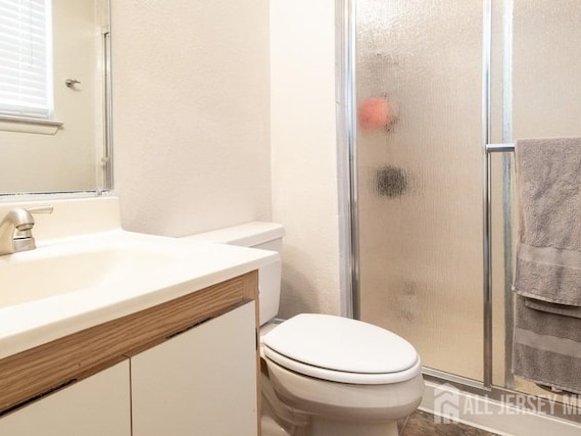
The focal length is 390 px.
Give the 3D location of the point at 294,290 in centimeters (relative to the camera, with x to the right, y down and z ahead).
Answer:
(2, 33, 178)

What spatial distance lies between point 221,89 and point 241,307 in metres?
0.99

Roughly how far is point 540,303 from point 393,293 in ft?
1.77

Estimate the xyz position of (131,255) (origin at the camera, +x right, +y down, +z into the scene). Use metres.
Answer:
(-0.37, 0.09, 0.89)

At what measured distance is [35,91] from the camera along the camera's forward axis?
37.4 inches

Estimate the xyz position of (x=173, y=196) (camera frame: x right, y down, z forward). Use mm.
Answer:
(-385, -70, 1262)

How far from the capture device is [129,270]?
0.87 m

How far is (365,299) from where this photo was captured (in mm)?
1706

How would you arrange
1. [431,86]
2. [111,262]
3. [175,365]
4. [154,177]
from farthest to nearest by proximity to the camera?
[431,86] > [154,177] > [111,262] > [175,365]

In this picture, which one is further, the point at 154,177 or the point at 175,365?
the point at 154,177

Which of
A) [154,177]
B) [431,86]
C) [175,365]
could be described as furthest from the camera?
[431,86]

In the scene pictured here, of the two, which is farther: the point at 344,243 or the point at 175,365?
the point at 344,243

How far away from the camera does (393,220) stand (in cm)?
162

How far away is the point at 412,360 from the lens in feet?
3.38

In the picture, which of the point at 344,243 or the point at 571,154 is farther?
the point at 344,243

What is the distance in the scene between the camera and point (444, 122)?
4.87 feet

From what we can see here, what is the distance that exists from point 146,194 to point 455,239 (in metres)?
1.13

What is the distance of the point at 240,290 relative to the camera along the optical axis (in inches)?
29.1

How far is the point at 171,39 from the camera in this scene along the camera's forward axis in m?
1.24

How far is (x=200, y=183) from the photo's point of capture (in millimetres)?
1370

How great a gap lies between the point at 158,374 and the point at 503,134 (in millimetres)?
1364

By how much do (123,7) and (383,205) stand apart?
116 cm

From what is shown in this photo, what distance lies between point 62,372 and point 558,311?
1366 millimetres
